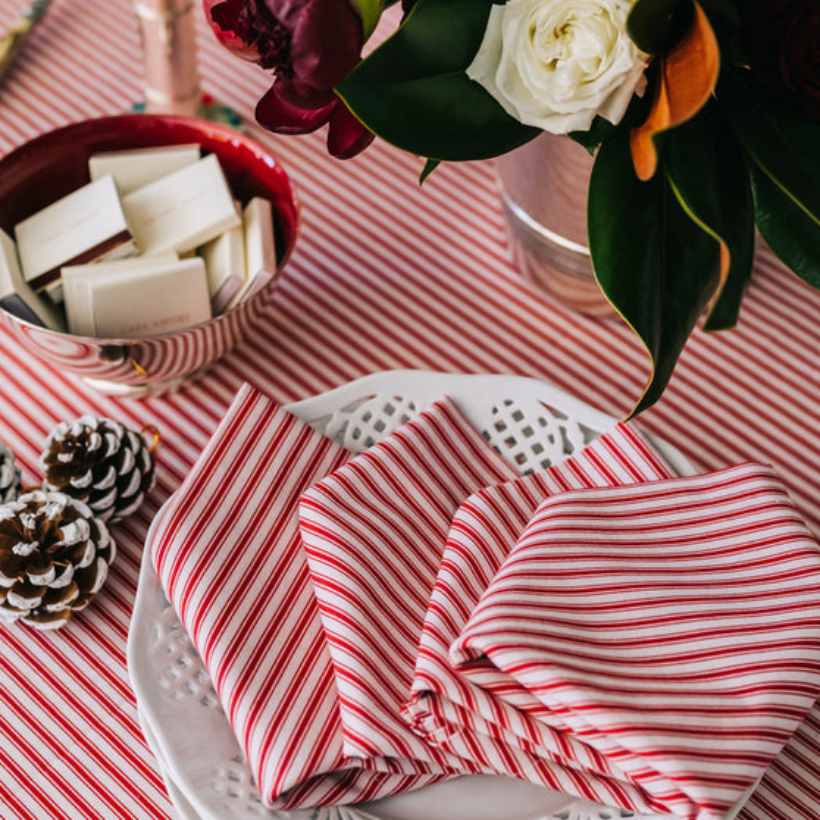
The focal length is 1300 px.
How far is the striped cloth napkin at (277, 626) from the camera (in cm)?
62.6
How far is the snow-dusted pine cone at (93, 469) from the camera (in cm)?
71.2
